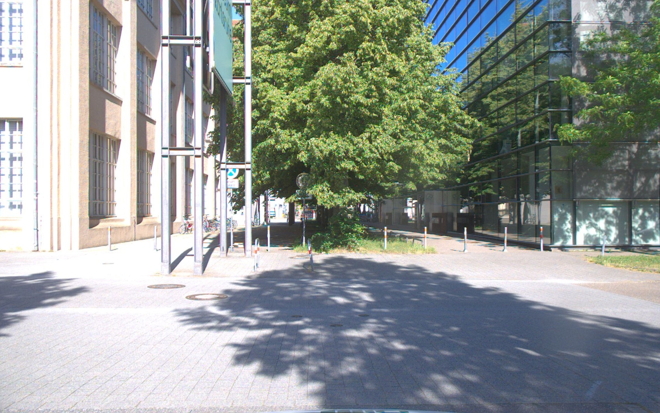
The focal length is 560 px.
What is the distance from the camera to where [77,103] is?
21.0m

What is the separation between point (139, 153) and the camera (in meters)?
30.2

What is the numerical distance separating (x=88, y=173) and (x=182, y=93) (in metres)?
19.0

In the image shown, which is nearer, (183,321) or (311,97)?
(183,321)

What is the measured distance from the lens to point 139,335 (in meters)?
7.01

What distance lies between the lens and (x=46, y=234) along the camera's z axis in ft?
66.0

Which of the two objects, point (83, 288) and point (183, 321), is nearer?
point (183, 321)

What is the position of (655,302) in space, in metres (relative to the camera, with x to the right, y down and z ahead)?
(5.97, 1.76, 10.35)

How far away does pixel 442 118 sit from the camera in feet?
89.8

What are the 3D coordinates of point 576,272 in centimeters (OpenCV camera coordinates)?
(685, 186, 1574)

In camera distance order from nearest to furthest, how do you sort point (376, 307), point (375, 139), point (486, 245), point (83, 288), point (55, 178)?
point (376, 307)
point (83, 288)
point (375, 139)
point (55, 178)
point (486, 245)

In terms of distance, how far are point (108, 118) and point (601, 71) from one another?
2008 cm

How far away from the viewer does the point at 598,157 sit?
2005 cm

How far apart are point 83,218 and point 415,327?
17226 millimetres

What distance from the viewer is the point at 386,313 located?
902cm

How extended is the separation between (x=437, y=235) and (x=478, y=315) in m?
23.1

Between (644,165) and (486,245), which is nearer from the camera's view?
(644,165)

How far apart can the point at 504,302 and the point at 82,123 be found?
689 inches

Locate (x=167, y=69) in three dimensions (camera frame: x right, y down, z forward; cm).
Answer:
(-442, -337, 1463)

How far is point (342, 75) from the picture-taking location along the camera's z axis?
16297 millimetres

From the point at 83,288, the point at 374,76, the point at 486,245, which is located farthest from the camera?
the point at 486,245

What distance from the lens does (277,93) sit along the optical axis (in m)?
18.9

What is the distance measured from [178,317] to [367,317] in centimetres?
287
